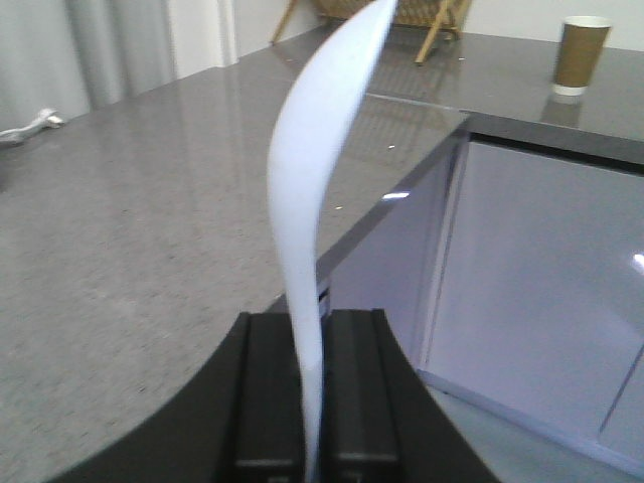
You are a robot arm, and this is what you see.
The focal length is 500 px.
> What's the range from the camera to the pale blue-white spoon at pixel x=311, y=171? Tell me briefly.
About 9.4 centimeters.
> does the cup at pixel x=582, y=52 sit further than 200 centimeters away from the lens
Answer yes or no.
no
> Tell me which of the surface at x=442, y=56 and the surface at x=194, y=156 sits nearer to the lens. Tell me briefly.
The surface at x=194, y=156 is in front.
